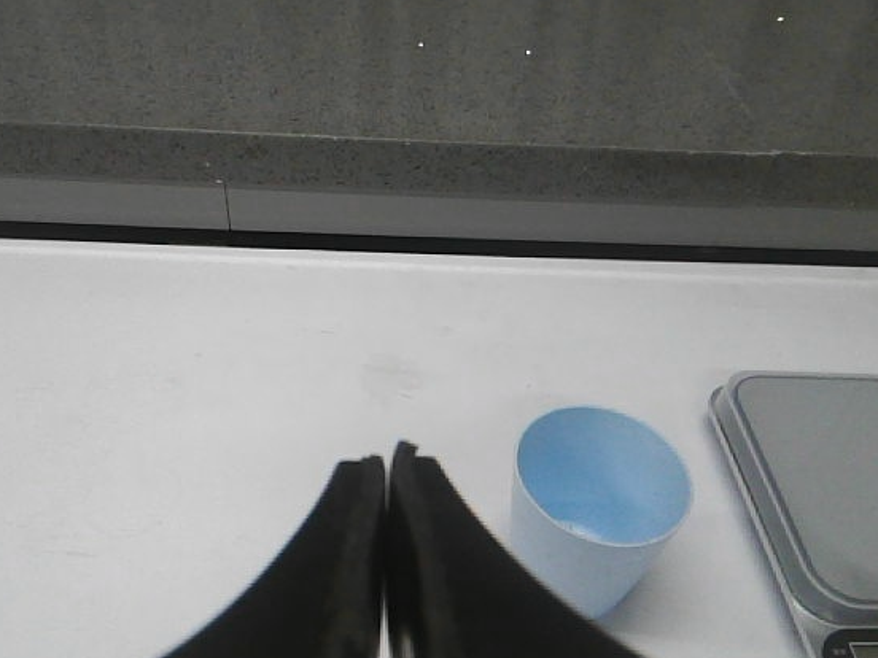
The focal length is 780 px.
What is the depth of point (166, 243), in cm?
59.9
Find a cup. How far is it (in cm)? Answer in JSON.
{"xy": [602, 491], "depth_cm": 39.5}
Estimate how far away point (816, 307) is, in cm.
56.1
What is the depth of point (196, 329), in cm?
51.8
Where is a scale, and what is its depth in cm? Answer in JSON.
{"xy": [807, 439], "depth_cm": 42.0}
